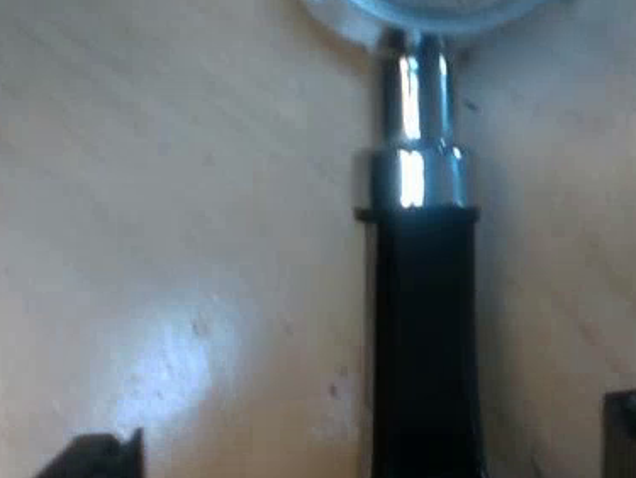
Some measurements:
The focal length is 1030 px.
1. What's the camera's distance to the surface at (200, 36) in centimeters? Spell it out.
twenty-four centimetres
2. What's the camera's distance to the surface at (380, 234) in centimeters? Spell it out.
twenty centimetres
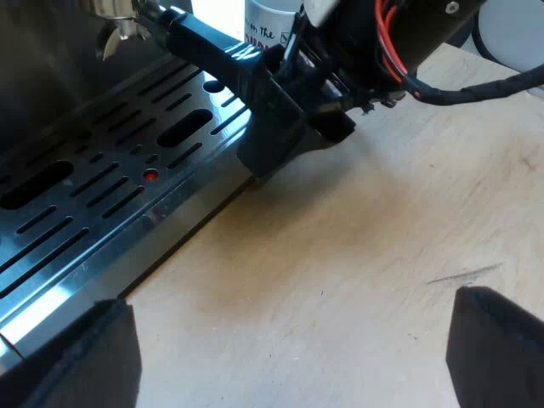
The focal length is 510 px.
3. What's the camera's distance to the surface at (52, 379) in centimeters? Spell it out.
eight centimetres
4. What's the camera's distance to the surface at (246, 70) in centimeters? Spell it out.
twenty-nine centimetres
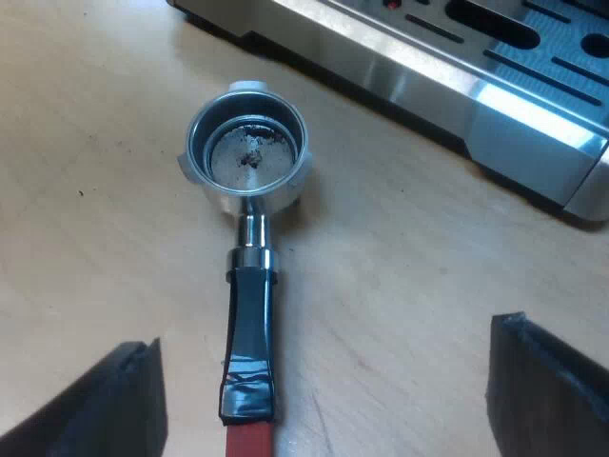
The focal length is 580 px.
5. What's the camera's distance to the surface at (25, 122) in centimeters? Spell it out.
thirty-seven centimetres
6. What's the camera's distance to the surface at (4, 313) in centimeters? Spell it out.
thirty-one centimetres
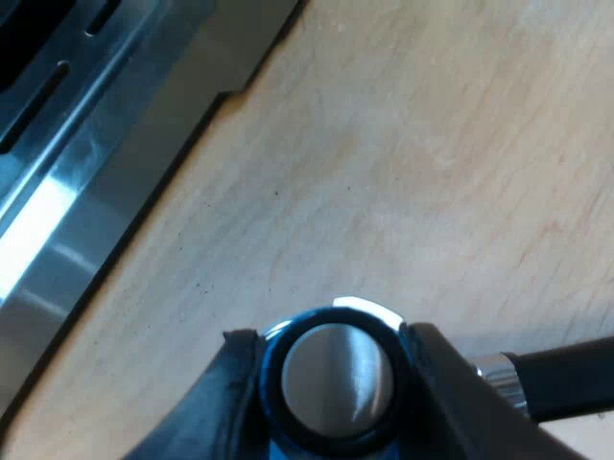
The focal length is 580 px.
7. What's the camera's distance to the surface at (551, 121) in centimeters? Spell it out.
twenty-three centimetres
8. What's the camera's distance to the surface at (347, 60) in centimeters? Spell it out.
twenty-five centimetres
